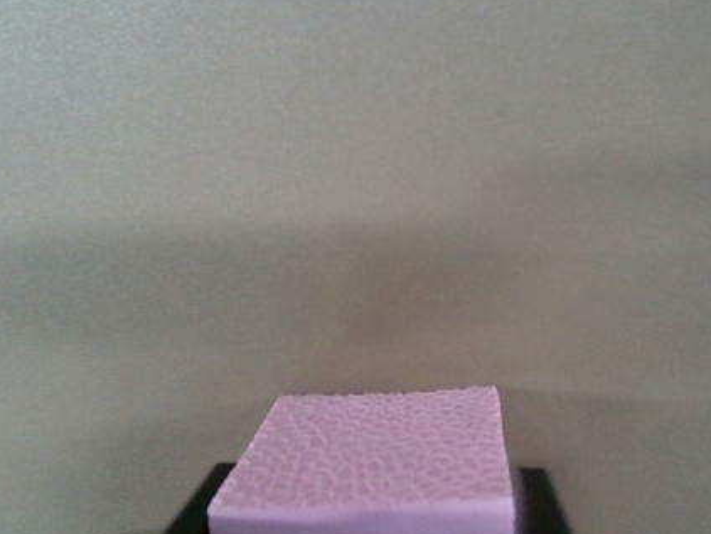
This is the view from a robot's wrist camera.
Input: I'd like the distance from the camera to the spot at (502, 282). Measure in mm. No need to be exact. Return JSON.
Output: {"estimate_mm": 155}
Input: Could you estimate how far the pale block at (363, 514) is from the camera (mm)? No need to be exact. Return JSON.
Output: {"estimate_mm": 115}
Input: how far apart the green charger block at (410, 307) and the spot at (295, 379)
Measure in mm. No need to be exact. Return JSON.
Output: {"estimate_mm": null}
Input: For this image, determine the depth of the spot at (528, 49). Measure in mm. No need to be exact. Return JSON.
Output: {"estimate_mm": 142}
